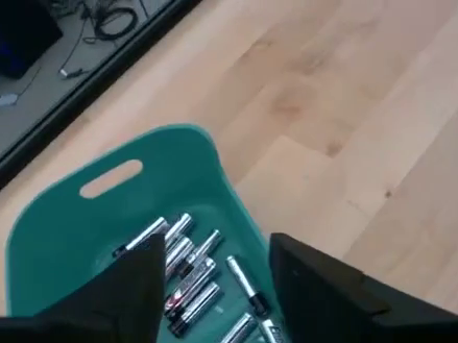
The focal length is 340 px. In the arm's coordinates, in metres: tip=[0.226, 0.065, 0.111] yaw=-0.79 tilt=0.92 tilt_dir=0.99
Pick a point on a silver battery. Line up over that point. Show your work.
Silver battery: at (272, 333)
Spot straight below the gripper: (256, 318)
Offset right in the picture ≈ 0.009 m
Offset up in the picture ≈ -0.009 m
Picture right, in the arm's axes = (cos(yaw), sin(yaw)) = (cos(-0.79), sin(-0.79)) = (0.704, -0.710)
Picture up, in the arm's axes = (-sin(yaw), cos(yaw)) = (0.710, 0.704)
Move = offset right × picture right + offset up × picture up = 0.009 × (0.704, -0.710) + (-0.009) × (0.710, 0.704) = (0.000, -0.013) m
Target = tip + move = (0.226, 0.065) + (0.000, -0.013) = (0.226, 0.052) m
Length of the move = √(0.000² + (-0.013)²) = 0.013 m
Lined up to begin with (within 0.02 m)? 0.013 < 0.02, so yes
